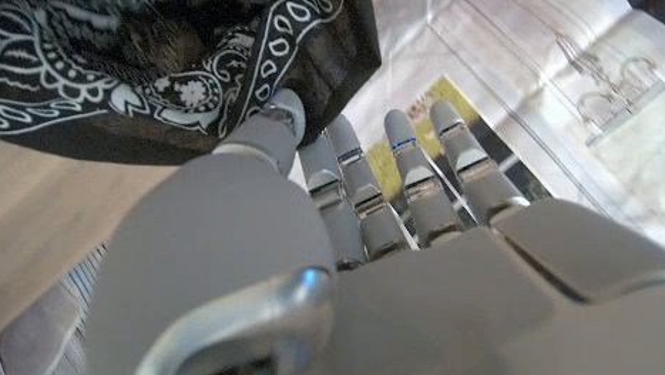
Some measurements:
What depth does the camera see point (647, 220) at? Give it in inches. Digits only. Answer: 11.6
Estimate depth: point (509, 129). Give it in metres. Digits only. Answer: 0.346
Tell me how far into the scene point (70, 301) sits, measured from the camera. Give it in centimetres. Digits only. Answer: 58.8
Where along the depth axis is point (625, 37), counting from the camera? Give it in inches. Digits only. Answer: 12.4
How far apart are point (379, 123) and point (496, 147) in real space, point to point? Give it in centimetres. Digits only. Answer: 14.6
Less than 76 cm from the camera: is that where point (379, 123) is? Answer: yes
